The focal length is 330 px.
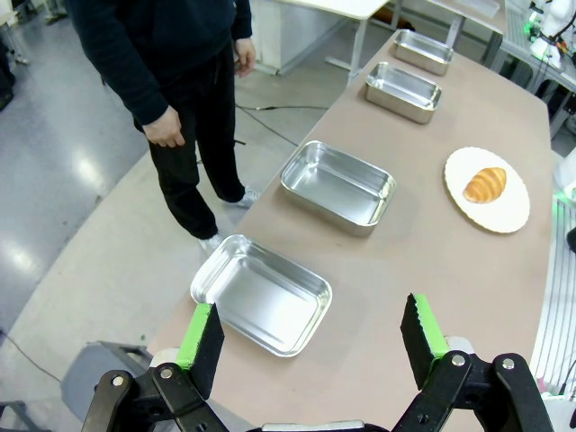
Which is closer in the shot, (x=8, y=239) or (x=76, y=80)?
(x=8, y=239)

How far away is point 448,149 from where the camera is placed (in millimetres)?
678

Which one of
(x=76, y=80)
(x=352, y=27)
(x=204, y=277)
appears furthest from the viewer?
(x=352, y=27)

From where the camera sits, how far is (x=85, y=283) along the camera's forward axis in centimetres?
142.0

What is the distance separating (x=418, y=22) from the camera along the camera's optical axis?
9.269 feet

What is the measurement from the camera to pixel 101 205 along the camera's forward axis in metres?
1.650

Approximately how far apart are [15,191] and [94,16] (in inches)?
77.16

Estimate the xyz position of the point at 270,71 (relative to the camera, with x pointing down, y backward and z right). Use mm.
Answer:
(-1092, -2223, -129)

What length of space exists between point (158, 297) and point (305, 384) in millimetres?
1168

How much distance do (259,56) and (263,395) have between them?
2293 millimetres

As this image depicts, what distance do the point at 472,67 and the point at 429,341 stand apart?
3.629 feet

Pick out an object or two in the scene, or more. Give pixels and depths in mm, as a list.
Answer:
- bread (485, 184): 583 mm

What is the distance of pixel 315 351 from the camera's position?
461 mm

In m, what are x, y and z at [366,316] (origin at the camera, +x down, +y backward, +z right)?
(0.150, -0.490, 0.124)

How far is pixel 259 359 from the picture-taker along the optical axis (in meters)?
0.452

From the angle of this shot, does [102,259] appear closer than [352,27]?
Yes

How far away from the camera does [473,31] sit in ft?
8.814

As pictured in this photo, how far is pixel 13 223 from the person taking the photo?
1.562m
